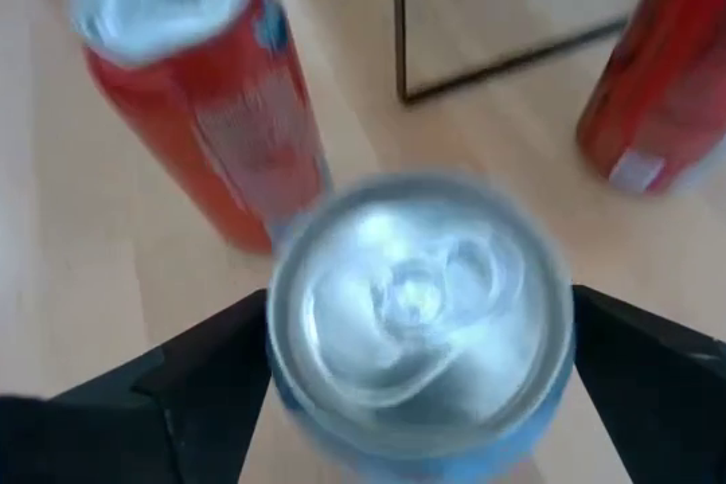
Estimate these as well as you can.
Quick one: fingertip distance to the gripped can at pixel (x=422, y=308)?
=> Estimated at 2.0 cm.
